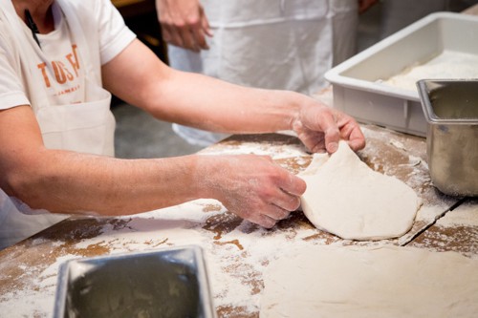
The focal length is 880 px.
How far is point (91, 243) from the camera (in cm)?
98.4
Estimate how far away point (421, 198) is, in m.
1.022
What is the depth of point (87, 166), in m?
0.971
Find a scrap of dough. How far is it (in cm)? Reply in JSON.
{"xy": [356, 198], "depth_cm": 102.1}
